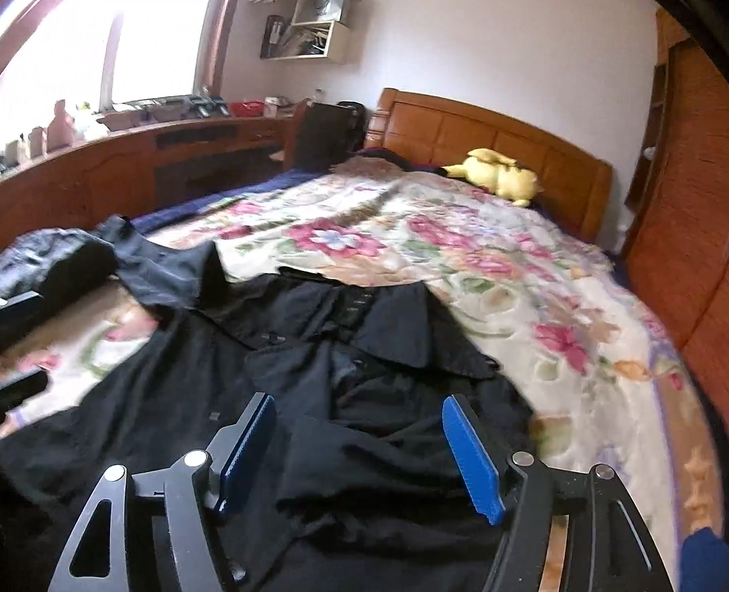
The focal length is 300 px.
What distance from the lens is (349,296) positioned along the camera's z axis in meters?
0.46

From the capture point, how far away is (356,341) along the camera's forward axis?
0.39 metres

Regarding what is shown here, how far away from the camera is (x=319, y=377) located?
0.34 m

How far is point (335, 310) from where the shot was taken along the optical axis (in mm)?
434

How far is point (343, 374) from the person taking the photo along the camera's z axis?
352 mm

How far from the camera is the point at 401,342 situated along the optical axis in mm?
395

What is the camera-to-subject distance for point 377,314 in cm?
42.5
